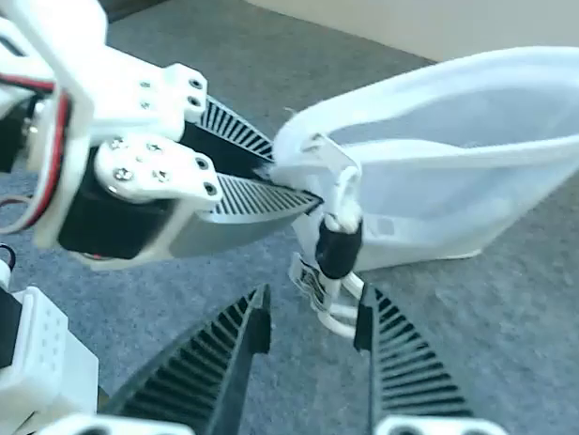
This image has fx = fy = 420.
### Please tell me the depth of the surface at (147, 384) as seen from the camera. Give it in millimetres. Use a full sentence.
The z-distance from the camera to the surface at (147, 384) is 88 mm.

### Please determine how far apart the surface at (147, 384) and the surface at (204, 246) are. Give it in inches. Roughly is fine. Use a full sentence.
The surface at (204, 246) lies at a distance from the surface at (147, 384) of about 3 in.

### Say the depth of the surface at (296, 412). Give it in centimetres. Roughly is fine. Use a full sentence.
From the viewpoint of this photo, the surface at (296, 412) is 27 cm away.

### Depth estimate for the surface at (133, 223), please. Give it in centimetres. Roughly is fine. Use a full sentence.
The surface at (133, 223) lies at roughly 13 cm from the camera.

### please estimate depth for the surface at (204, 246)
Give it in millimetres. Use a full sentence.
The surface at (204, 246) appears at a camera distance of 154 mm.

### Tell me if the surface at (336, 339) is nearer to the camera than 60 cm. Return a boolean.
true

